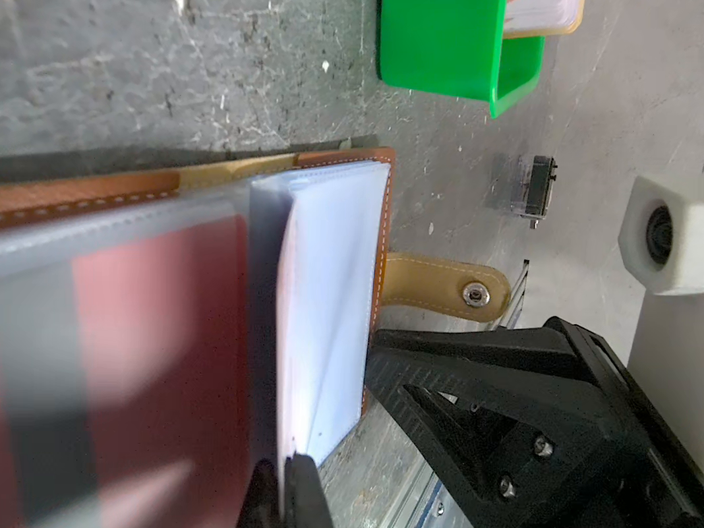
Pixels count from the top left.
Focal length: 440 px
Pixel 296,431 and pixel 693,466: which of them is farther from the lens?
pixel 693,466
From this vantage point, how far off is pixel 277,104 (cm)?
10.9
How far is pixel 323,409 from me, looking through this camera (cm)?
14.7
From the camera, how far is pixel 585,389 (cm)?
17.2
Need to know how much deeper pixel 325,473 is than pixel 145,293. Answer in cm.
10.5
